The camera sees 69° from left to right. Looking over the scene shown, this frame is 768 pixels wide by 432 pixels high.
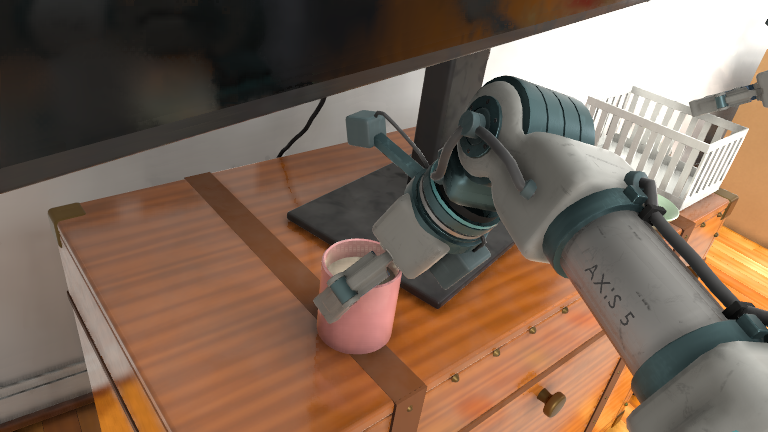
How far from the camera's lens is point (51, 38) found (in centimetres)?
25.6

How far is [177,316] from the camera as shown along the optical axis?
534 millimetres

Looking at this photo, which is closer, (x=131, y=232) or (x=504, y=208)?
(x=504, y=208)

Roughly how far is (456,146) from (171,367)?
311mm

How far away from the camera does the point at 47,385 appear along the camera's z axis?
1.03m

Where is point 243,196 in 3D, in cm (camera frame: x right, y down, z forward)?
(-18.3, -2.5, 72.8)

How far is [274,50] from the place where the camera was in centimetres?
36.4

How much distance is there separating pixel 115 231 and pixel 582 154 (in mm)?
535

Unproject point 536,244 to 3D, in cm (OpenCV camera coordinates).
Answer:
(8.1, 1.5, 29.8)

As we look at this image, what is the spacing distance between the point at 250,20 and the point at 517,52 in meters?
1.09

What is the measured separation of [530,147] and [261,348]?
32.4cm

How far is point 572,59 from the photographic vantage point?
1.45 m

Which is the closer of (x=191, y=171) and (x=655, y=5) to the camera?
(x=191, y=171)

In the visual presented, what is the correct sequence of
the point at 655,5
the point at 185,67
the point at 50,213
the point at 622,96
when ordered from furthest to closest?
1. the point at 655,5
2. the point at 622,96
3. the point at 50,213
4. the point at 185,67

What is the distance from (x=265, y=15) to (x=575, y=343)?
1.909 ft

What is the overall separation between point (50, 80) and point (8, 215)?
2.384 feet

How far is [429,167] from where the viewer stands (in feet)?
1.31

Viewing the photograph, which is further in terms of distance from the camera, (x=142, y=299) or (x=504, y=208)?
(x=142, y=299)

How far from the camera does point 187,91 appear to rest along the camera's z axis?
325 millimetres

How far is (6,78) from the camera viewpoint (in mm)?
248

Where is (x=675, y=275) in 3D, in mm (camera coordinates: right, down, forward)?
(128, 26, 247)

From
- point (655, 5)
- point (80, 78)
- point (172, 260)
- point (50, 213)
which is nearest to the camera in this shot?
point (80, 78)

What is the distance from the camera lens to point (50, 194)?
0.88 meters
